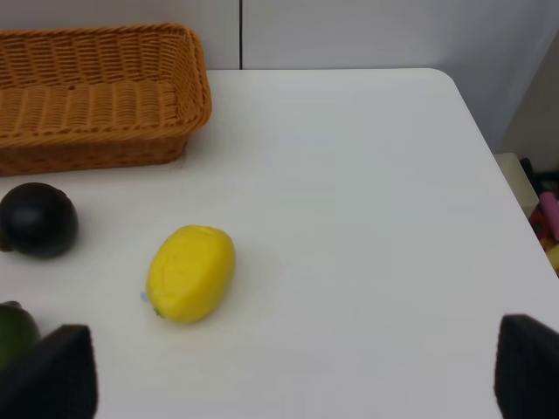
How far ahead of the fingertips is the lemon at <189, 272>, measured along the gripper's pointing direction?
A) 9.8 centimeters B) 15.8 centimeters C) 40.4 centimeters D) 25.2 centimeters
D) 25.2 centimeters
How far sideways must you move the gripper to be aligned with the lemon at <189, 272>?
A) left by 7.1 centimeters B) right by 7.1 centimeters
A) left by 7.1 centimeters
